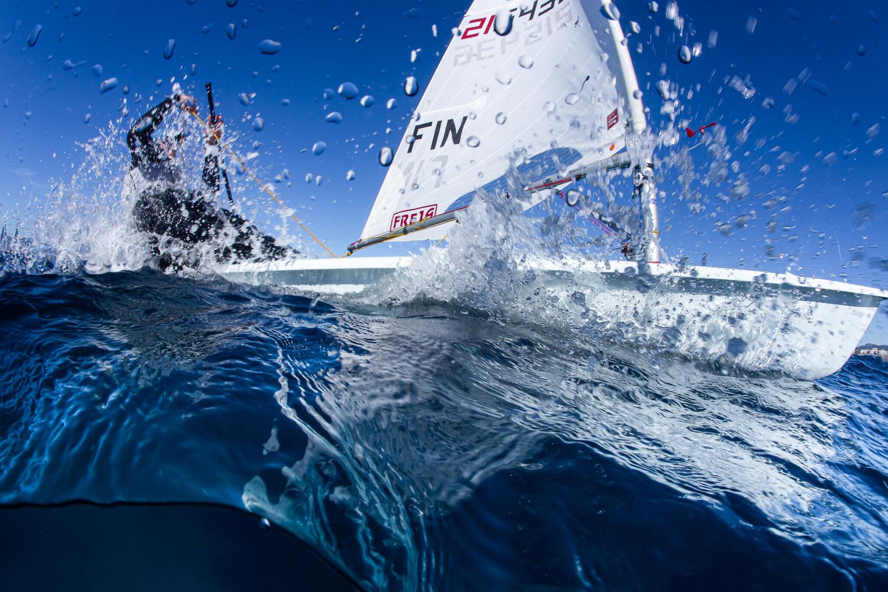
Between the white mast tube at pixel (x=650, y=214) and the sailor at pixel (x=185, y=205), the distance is 2.9 m.
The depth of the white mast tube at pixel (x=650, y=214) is 2.7 m.
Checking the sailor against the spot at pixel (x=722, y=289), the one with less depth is the spot at pixel (x=722, y=289).
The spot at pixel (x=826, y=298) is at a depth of 2.3 m.
